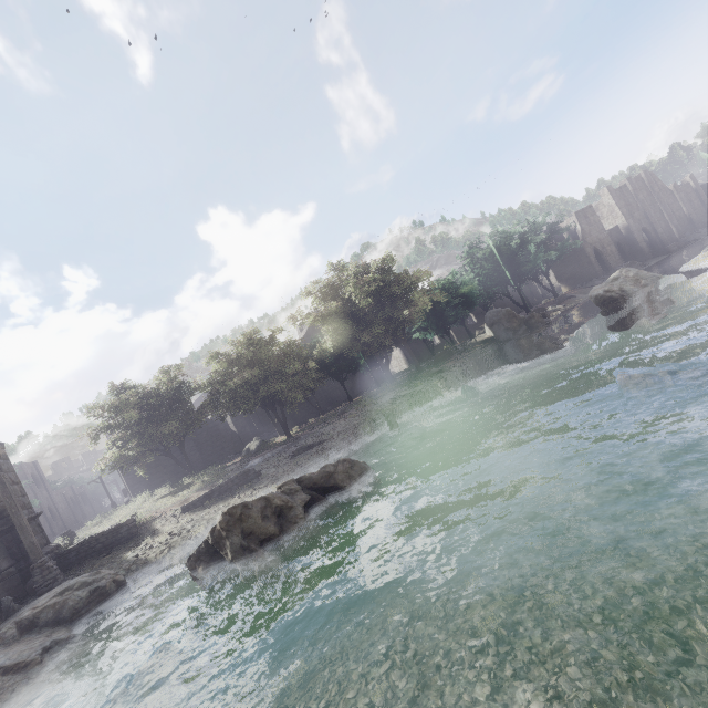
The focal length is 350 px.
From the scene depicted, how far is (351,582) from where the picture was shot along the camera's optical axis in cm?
821

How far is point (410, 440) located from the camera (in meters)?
17.4

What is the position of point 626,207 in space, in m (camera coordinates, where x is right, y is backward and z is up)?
(41.98, -54.50, 22.57)

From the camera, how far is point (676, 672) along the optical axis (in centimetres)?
399

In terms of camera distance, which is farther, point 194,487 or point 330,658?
point 194,487

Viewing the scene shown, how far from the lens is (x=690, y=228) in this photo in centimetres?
5784

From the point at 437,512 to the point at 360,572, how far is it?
2.37 metres

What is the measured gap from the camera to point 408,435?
59.6 ft

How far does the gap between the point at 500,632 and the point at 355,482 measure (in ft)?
21.5

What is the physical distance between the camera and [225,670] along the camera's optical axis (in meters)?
7.35

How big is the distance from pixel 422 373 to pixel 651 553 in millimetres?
26280

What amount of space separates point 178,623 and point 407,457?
9.67 meters

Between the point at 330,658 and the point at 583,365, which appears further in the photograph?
the point at 583,365

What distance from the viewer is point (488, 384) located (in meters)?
21.8

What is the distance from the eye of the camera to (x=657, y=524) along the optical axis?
606 cm

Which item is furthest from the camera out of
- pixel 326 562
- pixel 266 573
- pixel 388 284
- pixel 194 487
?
pixel 388 284

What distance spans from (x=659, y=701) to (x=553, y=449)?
7.30 meters

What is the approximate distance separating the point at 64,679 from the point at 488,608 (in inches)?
415

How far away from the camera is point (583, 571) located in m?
5.73

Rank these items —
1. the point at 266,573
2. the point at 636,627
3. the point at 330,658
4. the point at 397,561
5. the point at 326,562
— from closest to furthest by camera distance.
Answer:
the point at 636,627
the point at 330,658
the point at 397,561
the point at 266,573
the point at 326,562

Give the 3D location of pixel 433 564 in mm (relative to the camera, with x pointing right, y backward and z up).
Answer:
(1649, -7379, -4393)

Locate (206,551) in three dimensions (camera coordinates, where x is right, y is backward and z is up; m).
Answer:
(-4.17, -10.00, -5.58)

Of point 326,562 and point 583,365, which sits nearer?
point 326,562
